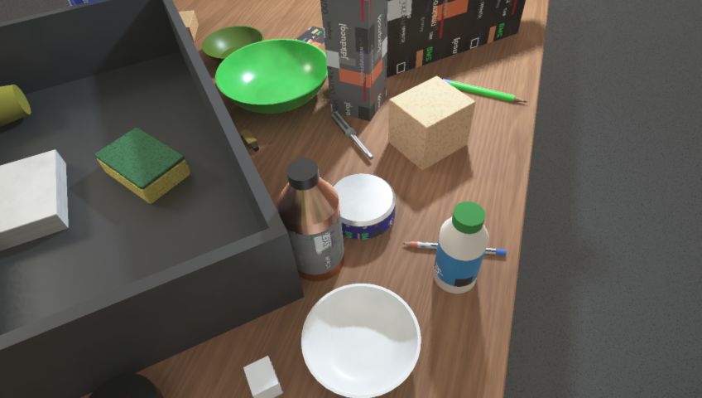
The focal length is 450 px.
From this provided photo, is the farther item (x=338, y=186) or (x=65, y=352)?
(x=338, y=186)

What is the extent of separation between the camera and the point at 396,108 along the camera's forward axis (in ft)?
1.974

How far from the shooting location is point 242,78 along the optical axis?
75.7 centimetres

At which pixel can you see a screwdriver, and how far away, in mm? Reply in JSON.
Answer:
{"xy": [349, 132], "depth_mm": 661}

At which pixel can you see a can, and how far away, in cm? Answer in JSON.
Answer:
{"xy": [365, 206], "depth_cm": 54.0}

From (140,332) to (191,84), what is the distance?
492 mm

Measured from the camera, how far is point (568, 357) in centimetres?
107.8

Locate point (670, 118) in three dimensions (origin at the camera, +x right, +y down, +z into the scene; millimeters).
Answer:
(1149, -290, 1618)

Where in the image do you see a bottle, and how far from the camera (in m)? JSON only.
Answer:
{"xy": [312, 221], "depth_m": 0.435}

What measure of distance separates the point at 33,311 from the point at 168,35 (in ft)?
1.738

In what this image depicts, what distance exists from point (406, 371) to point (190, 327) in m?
0.215

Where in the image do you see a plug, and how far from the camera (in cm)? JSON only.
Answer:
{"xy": [249, 139], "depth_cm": 66.5}

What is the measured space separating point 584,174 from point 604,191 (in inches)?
3.33

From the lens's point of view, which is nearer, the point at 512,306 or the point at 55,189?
the point at 512,306

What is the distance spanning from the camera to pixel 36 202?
1.877 feet

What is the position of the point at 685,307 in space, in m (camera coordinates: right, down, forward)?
(0.853, 0.275, 1.148)

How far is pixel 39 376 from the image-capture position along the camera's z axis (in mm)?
393

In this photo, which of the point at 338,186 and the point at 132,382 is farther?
the point at 338,186

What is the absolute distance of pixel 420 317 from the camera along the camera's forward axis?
481mm

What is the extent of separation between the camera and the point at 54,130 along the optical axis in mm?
713

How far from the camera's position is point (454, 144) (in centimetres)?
62.9
